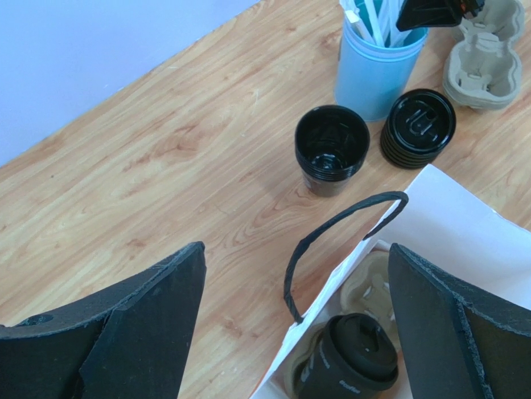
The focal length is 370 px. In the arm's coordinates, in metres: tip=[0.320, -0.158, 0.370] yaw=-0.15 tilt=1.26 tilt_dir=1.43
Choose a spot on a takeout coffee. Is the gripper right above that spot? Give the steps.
Takeout coffee: at (352, 363)
Spot straight below the gripper: (305, 325)
Offset right in the picture ≈ 0.046 m
Offset up in the picture ≈ -0.045 m
Picture right, in the arm's axes = (cos(yaw), sin(yaw)) = (cos(-0.15), sin(-0.15)) = (0.989, -0.149)
Picture up, in the arm's axes = (-sin(yaw), cos(yaw)) = (0.149, 0.989)
Move = offset right × picture right + offset up × picture up = 0.046 × (0.989, -0.149) + (-0.045) × (0.149, 0.989) = (0.039, -0.051) m
New position = tip + move = (0.320, -0.158) + (0.039, -0.051) = (0.359, -0.209) m
Distance to move = √(0.039² + (-0.051)²) = 0.064 m
Lined up (within 0.02 m)? 0.064 ≥ 0.02, so no
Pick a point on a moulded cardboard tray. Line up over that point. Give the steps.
Moulded cardboard tray: at (369, 286)
Spot straight below the gripper: (305, 325)
Offset right in the picture ≈ 0.085 m
Offset up in the picture ≈ 0.048 m
Picture right, in the arm's axes = (cos(yaw), sin(yaw)) = (cos(-0.15), sin(-0.15)) = (0.989, -0.149)
Picture up, in the arm's axes = (-sin(yaw), cos(yaw)) = (0.149, 0.989)
Move = offset right × picture right + offset up × picture up = 0.085 × (0.989, -0.149) + 0.048 × (0.149, 0.989) = (0.091, 0.035) m
New position = tip + move = (0.320, -0.158) + (0.091, 0.035) = (0.411, -0.123) m
Distance to move = √(0.091² + 0.035²) = 0.097 m
Lined up before moving (within 0.02 m)? 0.097 ≥ 0.02, so no
